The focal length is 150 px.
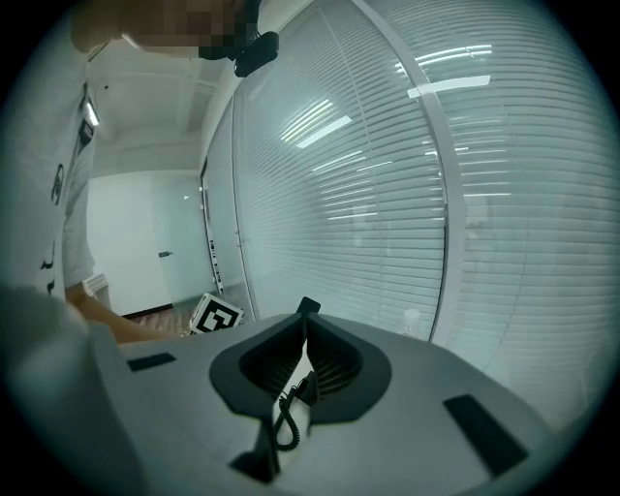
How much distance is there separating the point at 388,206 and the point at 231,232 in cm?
107.4

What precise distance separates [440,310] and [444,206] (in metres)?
0.229

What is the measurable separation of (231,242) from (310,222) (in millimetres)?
865

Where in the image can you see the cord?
(285, 418)

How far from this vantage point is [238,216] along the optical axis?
0.891m

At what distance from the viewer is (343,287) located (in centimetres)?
44.0

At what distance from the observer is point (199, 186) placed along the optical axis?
207.0cm

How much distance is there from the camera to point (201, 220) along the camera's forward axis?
215.3 centimetres

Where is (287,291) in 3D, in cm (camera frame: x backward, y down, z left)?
(-65.2, 20.8, 10.7)

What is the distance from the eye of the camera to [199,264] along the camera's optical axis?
217.8 centimetres

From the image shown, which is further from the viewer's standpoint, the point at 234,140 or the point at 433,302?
the point at 234,140

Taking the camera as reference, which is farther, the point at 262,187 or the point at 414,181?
the point at 262,187

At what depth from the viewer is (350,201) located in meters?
0.377

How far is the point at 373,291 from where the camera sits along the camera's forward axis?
0.372 metres

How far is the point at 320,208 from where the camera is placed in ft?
1.478

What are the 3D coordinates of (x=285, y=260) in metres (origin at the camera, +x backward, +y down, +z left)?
(-0.621, 0.061, 0.109)

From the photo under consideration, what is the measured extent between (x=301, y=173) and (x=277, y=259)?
0.379 m

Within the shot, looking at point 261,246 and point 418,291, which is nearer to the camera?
point 418,291
